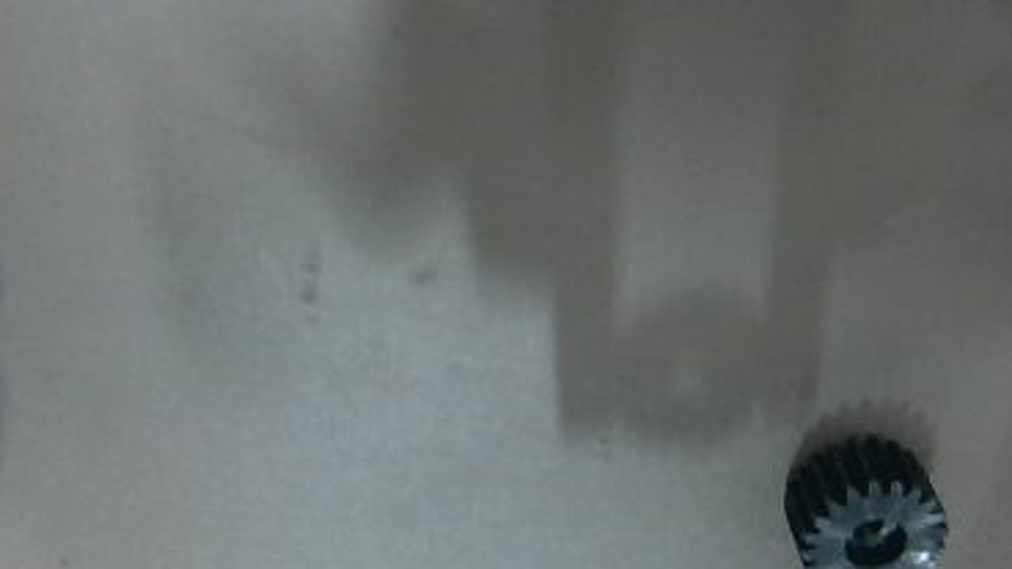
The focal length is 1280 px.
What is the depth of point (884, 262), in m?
0.173
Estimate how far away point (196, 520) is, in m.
0.183
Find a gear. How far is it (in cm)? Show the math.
Location: (862, 509)
Opposite edges: (795, 540), (933, 494)
Apparent size = √((933 − 795)² + (540 − 494)²) = 145 px
True size ≈ 2.1 cm
Distance from the camera = focal length × true size ÷ apparent size = 1280 × 2.1 ÷ 145 = 18.5 cm
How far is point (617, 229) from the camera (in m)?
0.167
